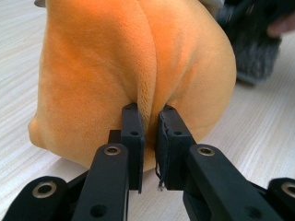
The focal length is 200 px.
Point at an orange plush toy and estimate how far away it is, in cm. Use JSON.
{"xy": [110, 60], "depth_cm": 9.4}
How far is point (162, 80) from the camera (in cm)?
9.5
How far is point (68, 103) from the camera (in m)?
0.103
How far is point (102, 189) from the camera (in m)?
0.055
